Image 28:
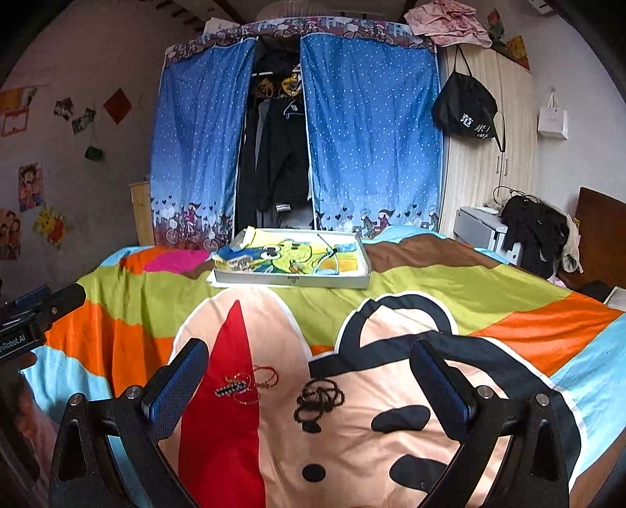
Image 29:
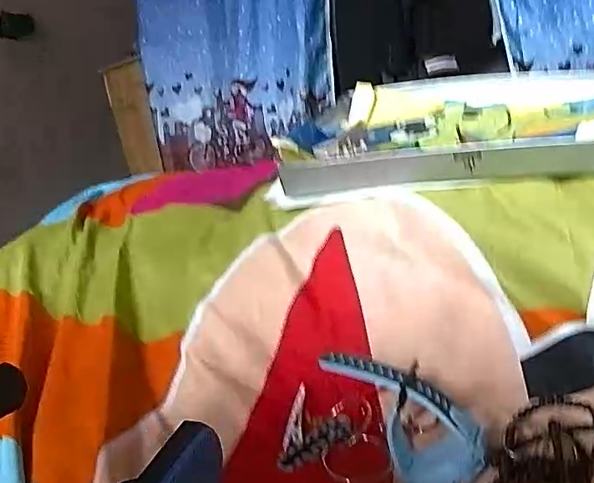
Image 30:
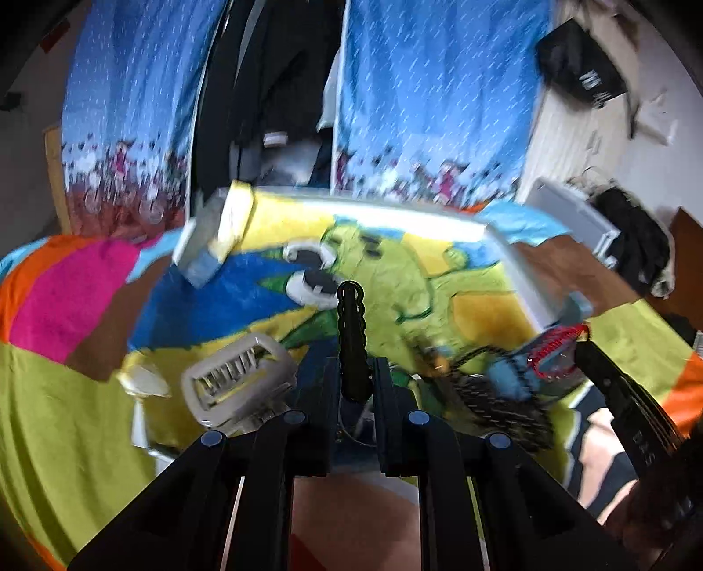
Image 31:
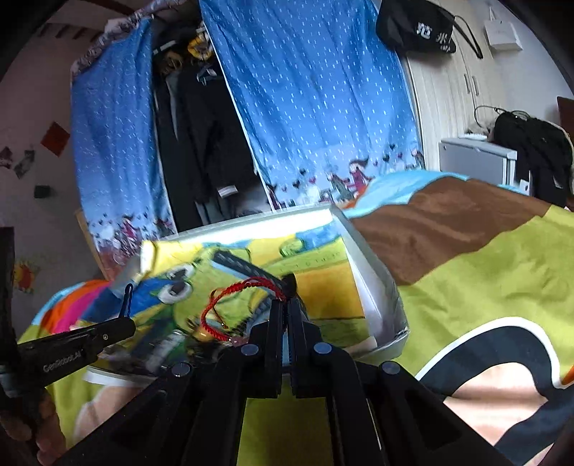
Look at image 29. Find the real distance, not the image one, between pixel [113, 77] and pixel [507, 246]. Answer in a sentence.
The straight-line distance between pixel [113, 77] and pixel [507, 246] is 175.6 cm.
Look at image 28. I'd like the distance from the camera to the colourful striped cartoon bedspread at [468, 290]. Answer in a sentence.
The colourful striped cartoon bedspread at [468, 290] lies at roughly 48.6 cm from the camera.
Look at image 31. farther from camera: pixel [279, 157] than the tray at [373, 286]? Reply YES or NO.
YES
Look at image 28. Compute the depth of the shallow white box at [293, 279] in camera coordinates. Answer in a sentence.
The shallow white box at [293, 279] has a depth from the camera of 50.8 cm.
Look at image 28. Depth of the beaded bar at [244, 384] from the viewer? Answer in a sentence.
The beaded bar at [244, 384] is at a depth of 38.1 cm.
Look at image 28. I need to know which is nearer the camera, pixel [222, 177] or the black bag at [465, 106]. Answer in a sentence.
Looking at pixel [222, 177] and the black bag at [465, 106], the camera sits closer to the black bag at [465, 106].
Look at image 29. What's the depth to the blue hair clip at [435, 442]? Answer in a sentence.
Looking through the camera, the blue hair clip at [435, 442] is about 28.2 cm away.
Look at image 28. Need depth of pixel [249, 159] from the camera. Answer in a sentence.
Pixel [249, 159] has a depth from the camera of 110.8 cm.
